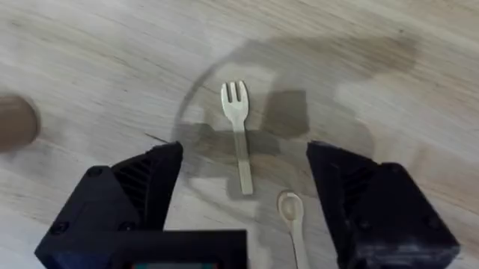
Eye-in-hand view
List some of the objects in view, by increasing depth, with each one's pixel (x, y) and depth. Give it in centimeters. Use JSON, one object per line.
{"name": "brown cup", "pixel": [19, 122], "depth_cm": 25.6}
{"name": "wooden fork", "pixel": [234, 100], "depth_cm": 26.3}
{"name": "wooden spoon", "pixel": [290, 205], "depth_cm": 27.8}

